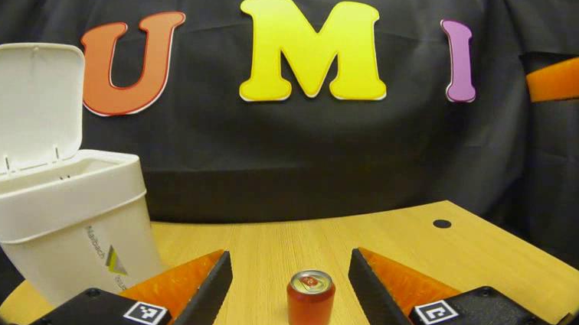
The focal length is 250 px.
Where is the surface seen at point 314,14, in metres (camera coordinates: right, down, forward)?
(0.059, -0.411, 0.498)

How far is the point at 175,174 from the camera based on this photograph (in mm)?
549

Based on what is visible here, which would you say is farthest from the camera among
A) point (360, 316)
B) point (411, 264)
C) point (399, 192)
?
point (399, 192)

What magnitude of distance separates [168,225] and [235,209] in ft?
0.667

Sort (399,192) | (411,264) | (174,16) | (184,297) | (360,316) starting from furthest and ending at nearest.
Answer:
(399,192)
(174,16)
(411,264)
(360,316)
(184,297)

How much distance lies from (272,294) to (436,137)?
0.614 meters

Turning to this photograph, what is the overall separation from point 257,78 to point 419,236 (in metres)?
0.574

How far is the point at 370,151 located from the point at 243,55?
1.319 feet

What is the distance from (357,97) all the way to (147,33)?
0.566 meters

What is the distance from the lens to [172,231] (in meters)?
0.569

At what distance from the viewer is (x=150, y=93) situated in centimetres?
49.8

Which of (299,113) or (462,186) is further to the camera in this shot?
(462,186)

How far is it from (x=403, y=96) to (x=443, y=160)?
27.0 cm

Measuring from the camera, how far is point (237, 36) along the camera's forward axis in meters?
0.492

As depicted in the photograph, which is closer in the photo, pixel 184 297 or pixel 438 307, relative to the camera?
pixel 438 307

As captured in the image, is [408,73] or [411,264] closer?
[411,264]

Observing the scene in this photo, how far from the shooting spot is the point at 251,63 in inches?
19.98

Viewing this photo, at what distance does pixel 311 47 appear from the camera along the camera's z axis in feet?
1.664

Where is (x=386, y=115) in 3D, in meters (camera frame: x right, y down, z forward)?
(0.238, -0.130, 0.560)

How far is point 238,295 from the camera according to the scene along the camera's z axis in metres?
0.362

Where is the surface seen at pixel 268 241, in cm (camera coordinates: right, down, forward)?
(-5.1, 21.5, 55.8)

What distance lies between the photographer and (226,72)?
19.99 inches

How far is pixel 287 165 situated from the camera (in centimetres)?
57.9
